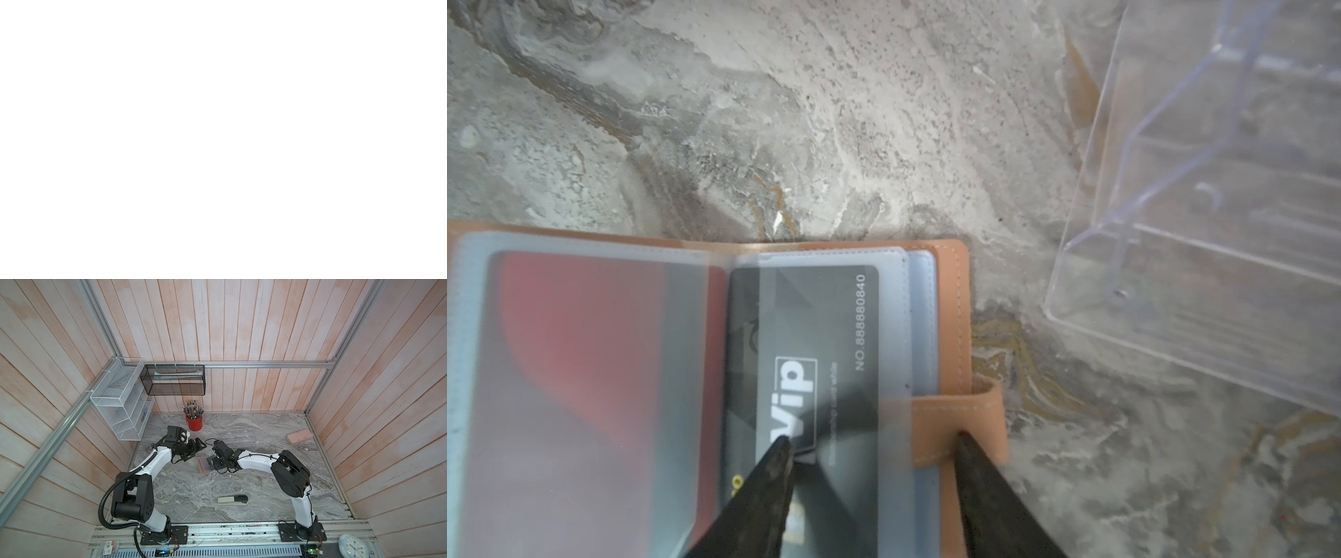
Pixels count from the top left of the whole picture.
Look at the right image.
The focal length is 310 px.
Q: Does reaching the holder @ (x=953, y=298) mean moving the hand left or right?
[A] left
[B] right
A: [B] right
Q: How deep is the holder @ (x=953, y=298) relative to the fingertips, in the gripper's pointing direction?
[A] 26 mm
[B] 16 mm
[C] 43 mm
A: [A] 26 mm
